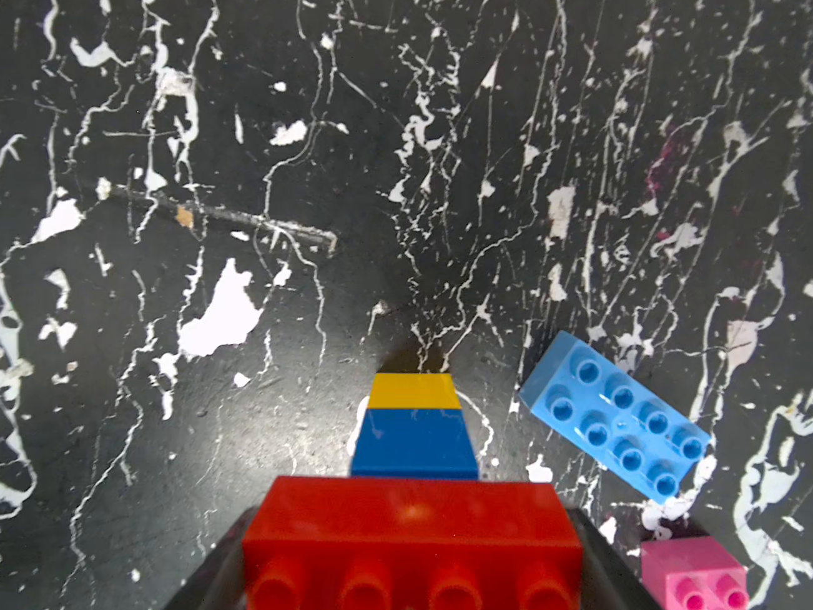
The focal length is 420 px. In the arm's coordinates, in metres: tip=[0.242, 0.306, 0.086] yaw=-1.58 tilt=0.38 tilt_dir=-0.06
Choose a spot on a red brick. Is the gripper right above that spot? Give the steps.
Red brick: pixel (405, 513)
Where the gripper would land: (421, 527)
Gap right in the image ≈ -0.004 m
Gap up in the image ≈ 0.009 m
Image right, in the arm's axes = (cos(yaw), sin(yaw)) = (cos(-1.58), sin(-1.58)) = (-0.009, -1.000)
Image up, in the arm's axes = (-sin(yaw), cos(yaw)) = (1.000, -0.009)
Move = gap right * image right + gap up * image up = -0.004 * (-0.009, -1.000) + 0.009 * (1.000, -0.009) = (0.009, 0.004) m
Target = tip + move = (0.242, 0.306) + (0.009, 0.004) = (0.251, 0.310) m
Distance to move = sqrt(0.009^2 + 0.004^2) = 0.010 m
Lined up (within 0.02 m)? 0.010 < 0.02, so yes
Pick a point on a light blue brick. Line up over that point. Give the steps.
Light blue brick: pixel (614, 416)
Where the gripper would land: (421, 527)
Gap right in the image ≈ 0.075 m
Gap up in the image ≈ 0.000 m
Image right, in the arm's axes = (cos(yaw), sin(yaw)) = (cos(-1.58), sin(-1.58)) = (-0.009, -1.000)
Image up, in the arm's axes = (-sin(yaw), cos(yaw)) = (1.000, -0.009)
Move = gap right * image right + gap up * image up = 0.075 * (-0.009, -1.000) + 0.000 * (1.000, -0.009) = (-0.001, -0.075) m
Target = tip + move = (0.242, 0.306) + (-0.001, -0.075) = (0.241, 0.231) m
Distance to move = sqrt((-0.001)^2 + (-0.075)^2) = 0.075 m
Lined up to begin with (within 0.02 m)? 0.075 >= 0.02, so no
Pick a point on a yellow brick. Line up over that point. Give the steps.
Yellow brick: pixel (414, 388)
Where the gripper would land: (421, 527)
Gap right in the image ≈ -0.001 m
Gap up in the image ≈ 0.010 m
Image right, in the arm's axes = (cos(yaw), sin(yaw)) = (cos(-1.58), sin(-1.58)) = (-0.009, -1.000)
Image up, in the arm's axes = (-sin(yaw), cos(yaw)) = (1.000, -0.009)
Move = gap right * image right + gap up * image up = -0.001 * (-0.009, -1.000) + 0.010 * (1.000, -0.009) = (0.010, 0.001) m
Target = tip + move = (0.242, 0.306) + (0.010, 0.001) = (0.252, 0.307) m
Distance to move = sqrt(0.010^2 + 0.001^2) = 0.010 m
Lined up to begin with (within 0.02 m)? 0.010 < 0.02, so yes
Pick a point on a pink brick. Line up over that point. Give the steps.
Pink brick: pixel (695, 591)
Where the gripper would land: (421, 527)
Gap right in the image ≈ 0.108 m
Gap up in the image ≈ -0.064 m
Image right, in the arm's axes = (cos(yaw), sin(yaw)) = (cos(-1.58), sin(-1.58)) = (-0.009, -1.000)
Image up, in the arm's axes = (-sin(yaw), cos(yaw)) = (1.000, -0.009)
Move = gap right * image right + gap up * image up = 0.108 * (-0.009, -1.000) + (-0.064) * (1.000, -0.009) = (-0.065, -0.107) m
Target = tip + move = (0.242, 0.306) + (-0.065, -0.107) = (0.177, 0.199) m
Distance to move = sqrt((-0.065)^2 + (-0.107)^2) = 0.125 m
Lined up to begin with (within 0.02 m)? 0.125 >= 0.02, so no
